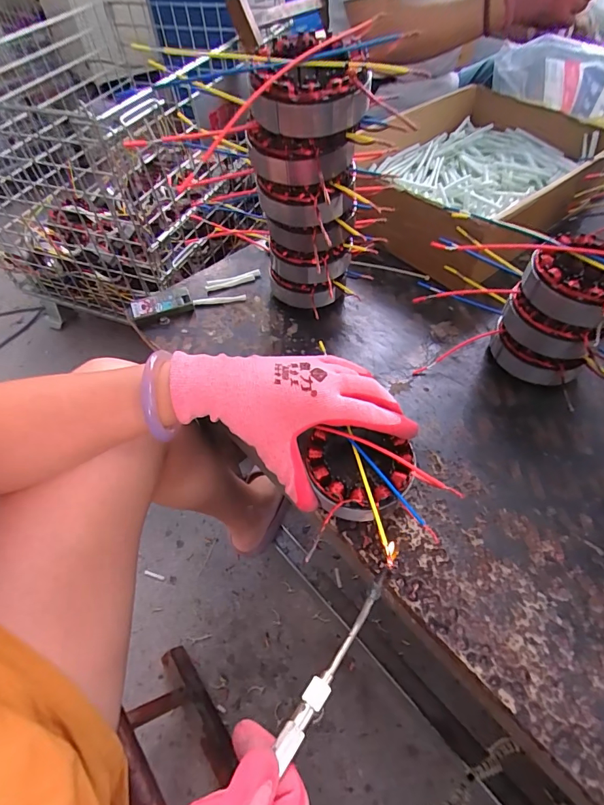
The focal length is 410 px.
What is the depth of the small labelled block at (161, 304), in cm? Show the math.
Edges: (129, 315), (190, 298)
Physical size ≈ 7.3 cm
Size in pixels = √((190 - 129)² + (315 - 298)²) = 63 px
Distance = focal length · physical size / size in pixels = 410 · 7.3 / 63 = 47.5 cm
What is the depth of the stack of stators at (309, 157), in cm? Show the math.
Edges: (320, 31), (288, 307)
Physical size ≈ 25.6 cm
Size in pixels = √((320 - 288)² + (307 - 31)²) = 278 px
Distance = focal length · physical size / size in pixels = 410 · 25.6 / 278 = 37.8 cm
